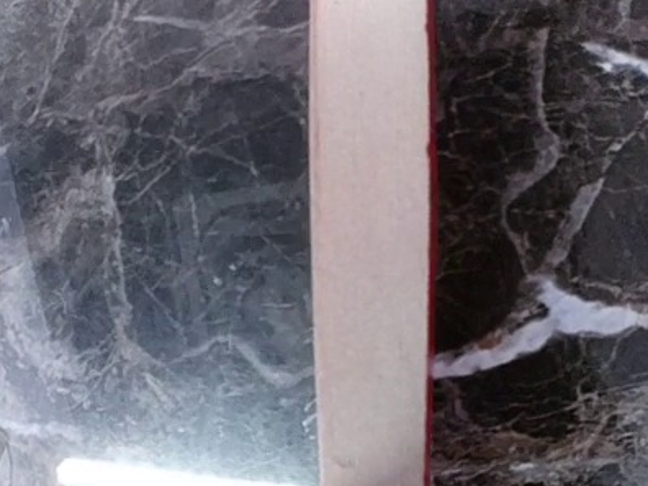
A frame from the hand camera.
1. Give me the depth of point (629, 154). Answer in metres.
0.086 m from the camera.
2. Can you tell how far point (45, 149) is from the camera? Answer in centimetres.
Point (45, 149) sits about 11.3 cm away.
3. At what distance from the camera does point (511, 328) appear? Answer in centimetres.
Depth: 9.4 cm.
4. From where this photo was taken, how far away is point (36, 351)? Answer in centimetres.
Roughly 11.9 cm.
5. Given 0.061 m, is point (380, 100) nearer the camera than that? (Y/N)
N
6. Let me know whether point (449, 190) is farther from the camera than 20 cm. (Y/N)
N
